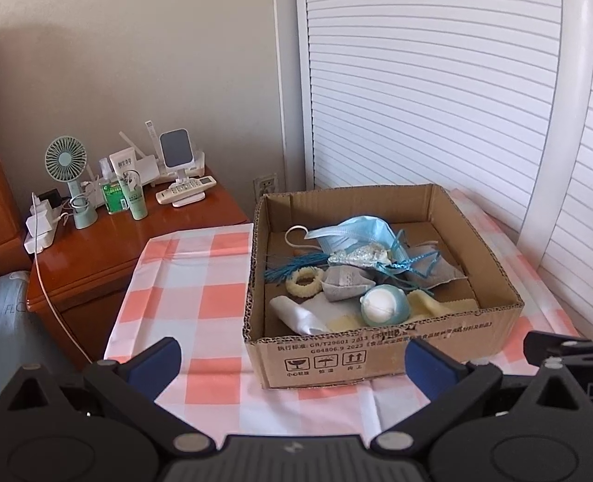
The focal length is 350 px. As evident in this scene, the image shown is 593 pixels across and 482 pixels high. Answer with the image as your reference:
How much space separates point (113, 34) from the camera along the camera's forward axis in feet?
2.204

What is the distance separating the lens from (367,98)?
0.748m

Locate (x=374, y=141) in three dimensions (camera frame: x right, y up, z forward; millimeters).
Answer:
(185, 237, 784)

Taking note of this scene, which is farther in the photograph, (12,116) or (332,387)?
(12,116)

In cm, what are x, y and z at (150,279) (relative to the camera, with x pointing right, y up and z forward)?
(-20.1, -5.2, 44.4)

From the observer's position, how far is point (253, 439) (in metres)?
0.058

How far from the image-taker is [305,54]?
896mm

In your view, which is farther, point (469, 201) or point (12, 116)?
point (12, 116)

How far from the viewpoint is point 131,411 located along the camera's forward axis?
0.211 feet

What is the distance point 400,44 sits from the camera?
58.9 centimetres

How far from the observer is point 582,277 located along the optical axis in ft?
1.198

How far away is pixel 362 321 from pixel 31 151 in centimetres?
91.0

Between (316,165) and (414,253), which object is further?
(316,165)

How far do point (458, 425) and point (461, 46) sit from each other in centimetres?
59.9

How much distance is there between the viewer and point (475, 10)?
0.406 m

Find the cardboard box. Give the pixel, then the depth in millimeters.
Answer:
(383,350), 276 millimeters

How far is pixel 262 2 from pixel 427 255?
0.855 m

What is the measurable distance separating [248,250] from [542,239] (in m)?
0.439
